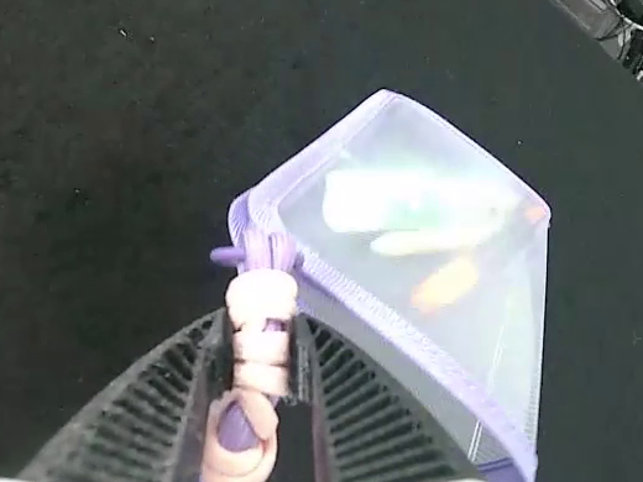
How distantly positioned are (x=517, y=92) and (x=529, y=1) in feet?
0.220

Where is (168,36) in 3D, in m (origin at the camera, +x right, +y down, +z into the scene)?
(-0.086, -0.115, 0.311)

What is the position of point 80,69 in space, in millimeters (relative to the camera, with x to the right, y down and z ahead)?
(-129, -92, 296)

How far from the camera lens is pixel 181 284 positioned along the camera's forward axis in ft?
0.926

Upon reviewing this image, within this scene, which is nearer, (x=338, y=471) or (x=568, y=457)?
(x=338, y=471)

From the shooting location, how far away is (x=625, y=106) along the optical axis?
1.204 ft

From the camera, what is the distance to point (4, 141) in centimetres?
27.9

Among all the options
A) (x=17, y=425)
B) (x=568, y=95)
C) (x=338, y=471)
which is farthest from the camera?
(x=568, y=95)

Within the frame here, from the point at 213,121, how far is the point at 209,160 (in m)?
0.022

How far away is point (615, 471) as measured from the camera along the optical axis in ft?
1.018

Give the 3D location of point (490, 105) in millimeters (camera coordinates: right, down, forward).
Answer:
(102, -82, 346)

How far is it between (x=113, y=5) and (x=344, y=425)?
0.293 metres

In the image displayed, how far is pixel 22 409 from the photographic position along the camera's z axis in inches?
10.02

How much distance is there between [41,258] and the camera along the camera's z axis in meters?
0.271

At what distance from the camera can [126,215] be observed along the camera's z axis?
0.932 ft

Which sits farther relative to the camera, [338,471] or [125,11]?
[125,11]

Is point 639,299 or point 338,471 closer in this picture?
point 338,471

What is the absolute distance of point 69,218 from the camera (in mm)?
278

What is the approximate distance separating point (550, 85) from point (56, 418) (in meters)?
0.337

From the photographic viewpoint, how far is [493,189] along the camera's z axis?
312 mm

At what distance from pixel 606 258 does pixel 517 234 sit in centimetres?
6.3

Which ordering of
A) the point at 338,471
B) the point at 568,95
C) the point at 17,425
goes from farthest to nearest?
1. the point at 568,95
2. the point at 17,425
3. the point at 338,471

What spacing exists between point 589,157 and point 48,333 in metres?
0.321
